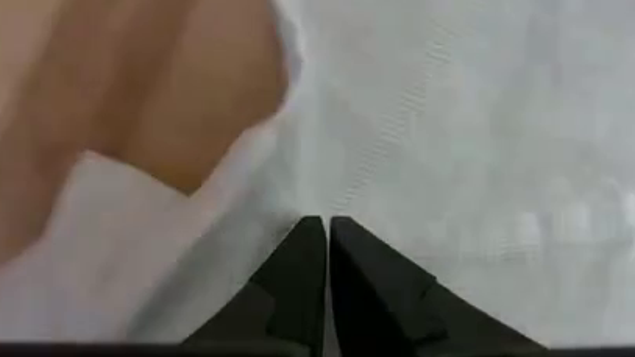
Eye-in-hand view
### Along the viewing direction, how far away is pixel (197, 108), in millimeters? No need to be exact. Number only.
122

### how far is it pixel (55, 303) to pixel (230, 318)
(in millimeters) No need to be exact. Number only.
97

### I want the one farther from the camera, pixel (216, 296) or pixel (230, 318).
pixel (216, 296)

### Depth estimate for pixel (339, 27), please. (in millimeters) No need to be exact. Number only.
118

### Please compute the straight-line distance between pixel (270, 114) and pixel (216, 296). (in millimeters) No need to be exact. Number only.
53

